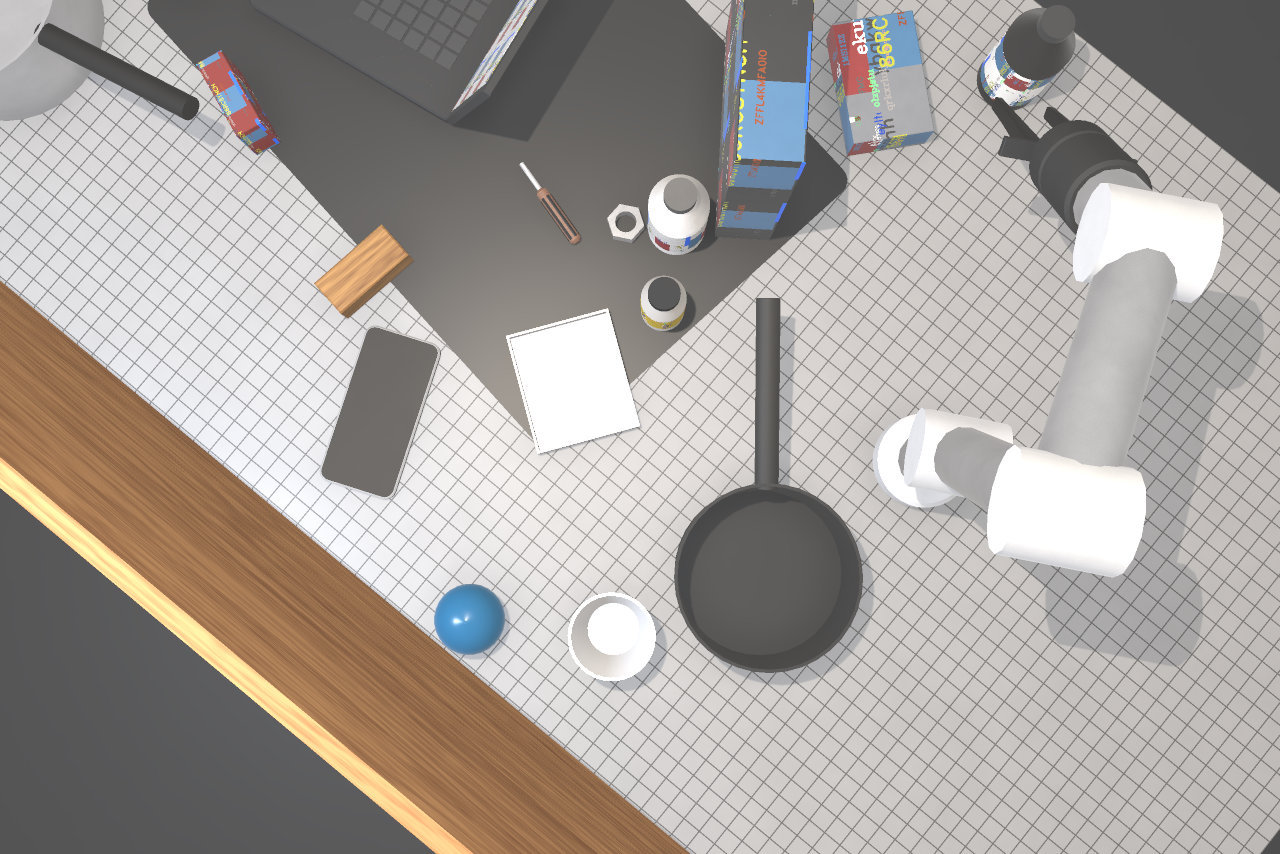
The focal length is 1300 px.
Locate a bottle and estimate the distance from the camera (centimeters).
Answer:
[678,214], 116.5 centimeters

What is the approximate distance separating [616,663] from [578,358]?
0.973ft

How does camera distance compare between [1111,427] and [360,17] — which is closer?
[1111,427]

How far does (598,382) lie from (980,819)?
0.559 meters

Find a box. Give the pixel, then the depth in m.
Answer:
(763, 113), 0.997 m

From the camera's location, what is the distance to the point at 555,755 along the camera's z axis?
5.503 ft

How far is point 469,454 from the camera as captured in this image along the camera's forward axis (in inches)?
49.96

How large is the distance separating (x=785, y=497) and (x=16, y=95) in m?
0.828

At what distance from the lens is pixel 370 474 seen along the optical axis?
1260 mm

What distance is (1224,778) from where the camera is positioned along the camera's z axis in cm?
124.9

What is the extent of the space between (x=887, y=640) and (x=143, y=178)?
0.862 m

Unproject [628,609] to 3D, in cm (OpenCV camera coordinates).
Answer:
(-1.1, 17.7, 125.6)

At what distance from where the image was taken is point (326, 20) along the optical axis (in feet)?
4.209

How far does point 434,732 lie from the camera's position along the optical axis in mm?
1355

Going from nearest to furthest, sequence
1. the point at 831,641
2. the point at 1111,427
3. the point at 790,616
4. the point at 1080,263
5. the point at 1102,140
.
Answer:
the point at 1111,427 → the point at 1080,263 → the point at 1102,140 → the point at 831,641 → the point at 790,616

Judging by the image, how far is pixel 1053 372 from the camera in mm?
1273

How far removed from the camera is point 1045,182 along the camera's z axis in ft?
3.211

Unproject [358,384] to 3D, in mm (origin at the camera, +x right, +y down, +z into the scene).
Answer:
(-275, -41, 1265)
